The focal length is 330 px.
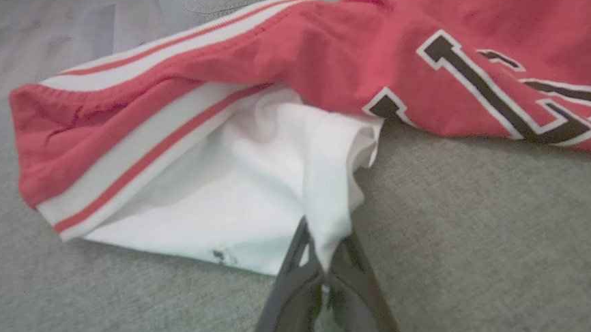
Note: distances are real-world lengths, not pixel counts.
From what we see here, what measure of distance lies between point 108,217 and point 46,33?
82.60 inches

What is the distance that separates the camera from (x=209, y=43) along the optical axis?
131mm

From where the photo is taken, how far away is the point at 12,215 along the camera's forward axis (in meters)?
0.14

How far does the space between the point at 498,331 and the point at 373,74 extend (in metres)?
0.09

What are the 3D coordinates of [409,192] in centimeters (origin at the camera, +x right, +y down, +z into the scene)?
(4.0, 0.9, 11.4)

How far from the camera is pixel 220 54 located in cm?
12.6

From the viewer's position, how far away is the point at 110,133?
125mm

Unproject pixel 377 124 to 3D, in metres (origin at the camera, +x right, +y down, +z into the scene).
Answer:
(0.032, -0.016, 0.130)

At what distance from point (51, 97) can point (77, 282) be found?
0.07m

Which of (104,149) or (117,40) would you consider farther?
(117,40)

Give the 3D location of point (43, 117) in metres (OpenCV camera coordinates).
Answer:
(-0.101, -0.019, 0.141)

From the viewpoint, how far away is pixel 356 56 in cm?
13.0

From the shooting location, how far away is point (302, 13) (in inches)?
5.19

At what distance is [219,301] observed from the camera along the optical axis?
9.8 centimetres

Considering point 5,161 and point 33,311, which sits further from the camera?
point 5,161

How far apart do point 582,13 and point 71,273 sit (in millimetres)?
211

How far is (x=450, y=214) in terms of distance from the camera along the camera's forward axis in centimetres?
10.5

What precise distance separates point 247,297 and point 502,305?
0.238 feet

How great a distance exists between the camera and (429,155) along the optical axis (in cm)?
12.4

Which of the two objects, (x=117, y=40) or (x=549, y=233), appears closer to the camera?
(x=549, y=233)

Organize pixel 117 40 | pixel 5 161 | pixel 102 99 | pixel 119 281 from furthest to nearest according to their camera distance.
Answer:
pixel 117 40 → pixel 5 161 → pixel 102 99 → pixel 119 281

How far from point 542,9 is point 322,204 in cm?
13.2

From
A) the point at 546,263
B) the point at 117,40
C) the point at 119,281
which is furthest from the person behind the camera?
the point at 117,40
